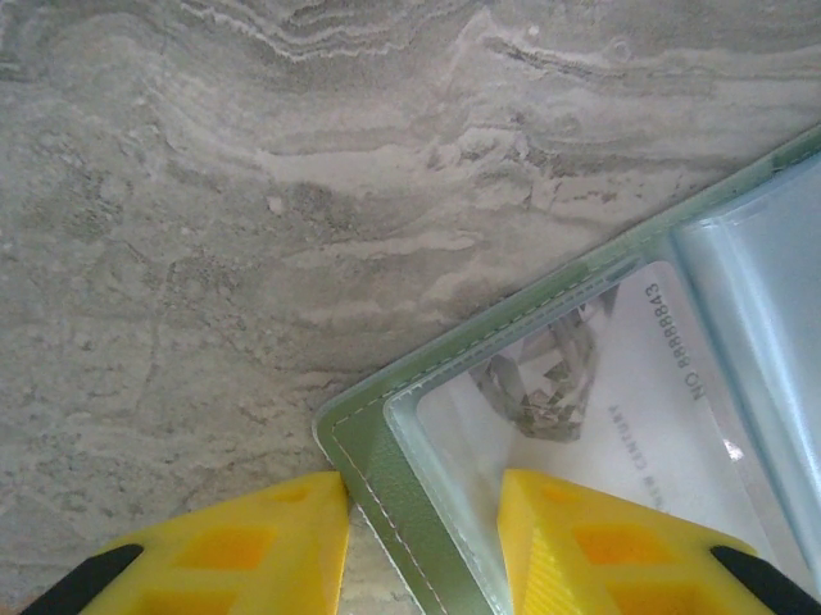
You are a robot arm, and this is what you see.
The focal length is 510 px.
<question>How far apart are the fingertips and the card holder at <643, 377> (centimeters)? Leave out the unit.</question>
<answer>4.7</answer>
